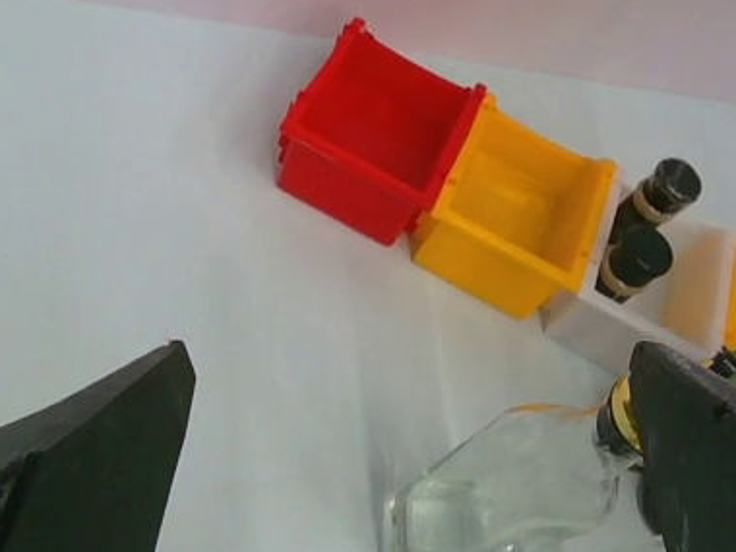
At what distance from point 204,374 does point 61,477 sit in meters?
0.411

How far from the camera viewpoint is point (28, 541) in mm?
92

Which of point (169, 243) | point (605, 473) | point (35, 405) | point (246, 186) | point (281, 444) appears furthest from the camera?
point (246, 186)

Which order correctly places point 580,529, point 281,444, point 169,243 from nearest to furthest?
1. point 580,529
2. point 281,444
3. point 169,243

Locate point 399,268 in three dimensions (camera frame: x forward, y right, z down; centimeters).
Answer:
(59.1, 2.6, -0.6)

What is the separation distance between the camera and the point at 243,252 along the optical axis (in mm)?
556

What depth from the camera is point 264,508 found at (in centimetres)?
47.4

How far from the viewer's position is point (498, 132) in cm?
65.5

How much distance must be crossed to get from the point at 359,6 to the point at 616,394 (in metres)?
0.482

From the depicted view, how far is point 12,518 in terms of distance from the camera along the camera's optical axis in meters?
0.089

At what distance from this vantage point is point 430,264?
590 millimetres

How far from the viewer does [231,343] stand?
1.704 ft

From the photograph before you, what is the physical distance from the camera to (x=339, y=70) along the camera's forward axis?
1.945 ft

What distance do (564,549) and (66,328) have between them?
1.197 feet

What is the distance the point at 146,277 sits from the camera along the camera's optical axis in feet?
1.722

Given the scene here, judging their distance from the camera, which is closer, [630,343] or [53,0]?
[630,343]

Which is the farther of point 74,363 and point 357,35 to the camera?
point 357,35

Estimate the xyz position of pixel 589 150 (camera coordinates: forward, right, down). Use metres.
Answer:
(0.725, 0.217, -0.123)

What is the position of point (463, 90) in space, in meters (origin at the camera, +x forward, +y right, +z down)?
(0.639, 0.082, -0.158)

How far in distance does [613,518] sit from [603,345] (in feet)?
0.420

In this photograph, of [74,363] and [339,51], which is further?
[339,51]

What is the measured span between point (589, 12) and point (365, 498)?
0.486 metres

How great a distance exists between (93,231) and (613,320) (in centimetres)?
37.1
